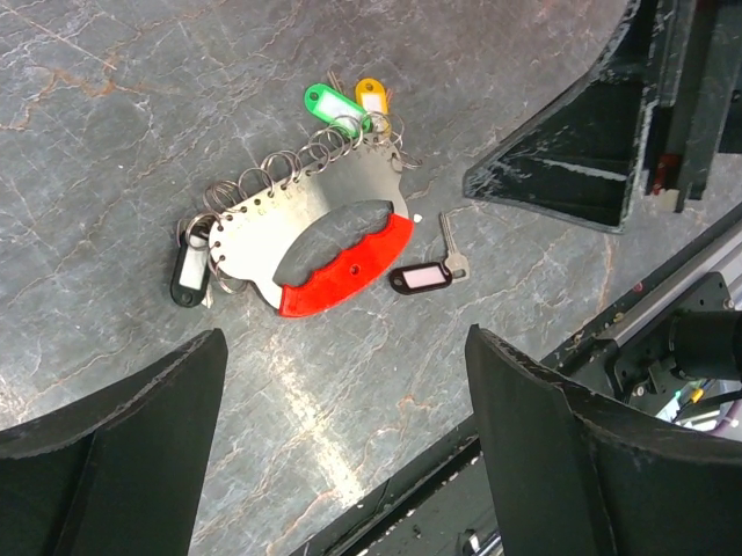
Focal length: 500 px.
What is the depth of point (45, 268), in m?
0.263
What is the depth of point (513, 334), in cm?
40.0
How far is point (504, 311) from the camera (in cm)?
39.8
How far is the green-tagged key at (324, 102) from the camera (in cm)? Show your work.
Real size ≈ 4.0 cm
Opposite edges: (306, 91), (356, 122)
Size in the image = sqrt((356 - 306)^2 + (122 - 91)^2) = 59 px
Distance from the camera = focal length * real size / size in the image = 500 * 4.0 / 59 = 33.9 cm
